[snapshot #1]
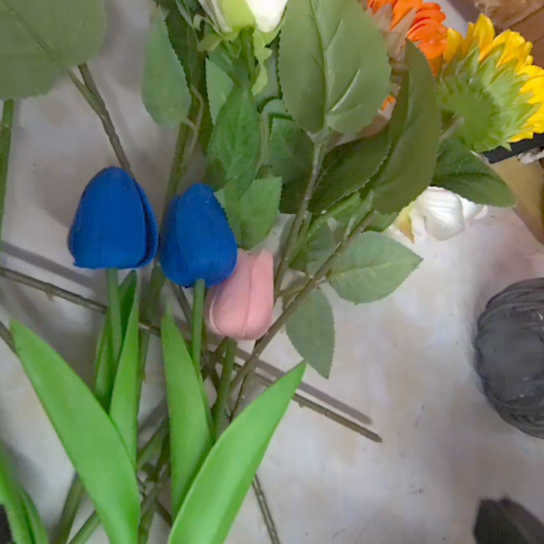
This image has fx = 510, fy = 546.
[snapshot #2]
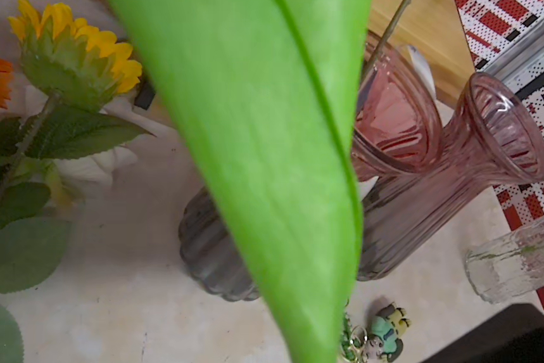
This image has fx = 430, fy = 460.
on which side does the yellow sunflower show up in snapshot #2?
left
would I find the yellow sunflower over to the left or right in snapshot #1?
right
